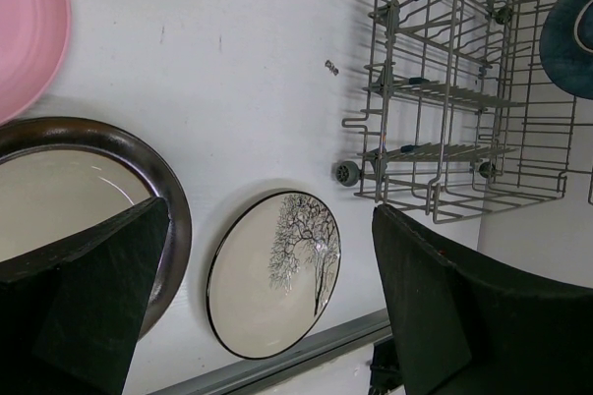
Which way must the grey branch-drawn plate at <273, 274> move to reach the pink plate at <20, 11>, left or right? left
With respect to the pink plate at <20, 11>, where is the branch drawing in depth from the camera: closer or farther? farther
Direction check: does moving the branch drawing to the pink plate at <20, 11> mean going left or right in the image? left
